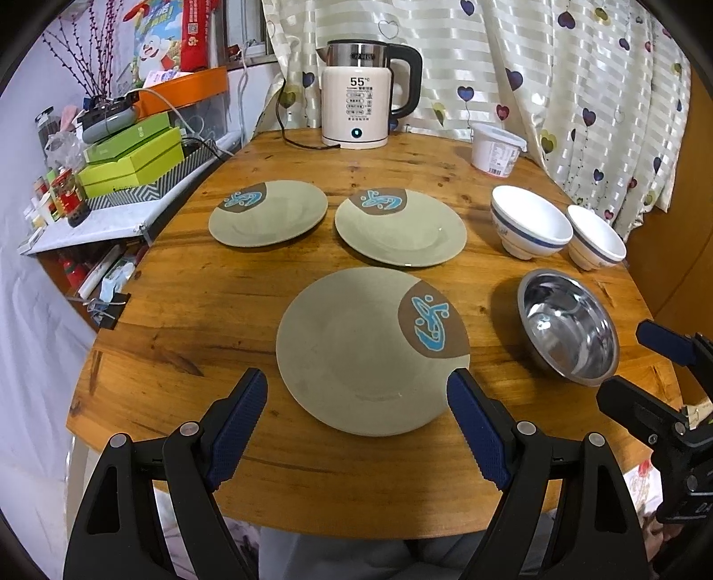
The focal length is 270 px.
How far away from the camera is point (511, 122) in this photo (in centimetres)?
56.2

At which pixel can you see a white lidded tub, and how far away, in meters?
(497,149), 0.406 meters

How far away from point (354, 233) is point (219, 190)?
0.871 ft

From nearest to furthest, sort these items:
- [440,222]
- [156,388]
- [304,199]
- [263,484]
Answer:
[263,484]
[156,388]
[440,222]
[304,199]

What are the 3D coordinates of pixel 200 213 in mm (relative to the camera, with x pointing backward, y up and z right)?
(-344, 127, -226)

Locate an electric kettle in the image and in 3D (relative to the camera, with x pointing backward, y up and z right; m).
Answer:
(361, 106), at (-0.428, 0.365, 0.013)

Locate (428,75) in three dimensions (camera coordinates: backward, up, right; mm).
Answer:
(-512, 574, 189)

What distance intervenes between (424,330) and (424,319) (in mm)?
10

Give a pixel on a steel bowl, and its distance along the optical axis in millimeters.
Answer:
(568, 325), 222 millimeters

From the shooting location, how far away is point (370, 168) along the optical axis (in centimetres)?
43.0

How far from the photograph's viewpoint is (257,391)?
101 mm

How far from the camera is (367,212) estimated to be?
318 mm

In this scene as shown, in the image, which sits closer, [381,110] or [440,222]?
[440,222]

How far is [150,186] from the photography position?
364 millimetres

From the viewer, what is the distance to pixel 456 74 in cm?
49.5

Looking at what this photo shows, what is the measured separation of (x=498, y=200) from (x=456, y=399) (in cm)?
26.4

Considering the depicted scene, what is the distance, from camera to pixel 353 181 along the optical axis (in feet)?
1.29

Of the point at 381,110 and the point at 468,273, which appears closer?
the point at 468,273

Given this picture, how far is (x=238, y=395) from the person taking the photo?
8.8 cm

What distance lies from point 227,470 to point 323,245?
255 millimetres
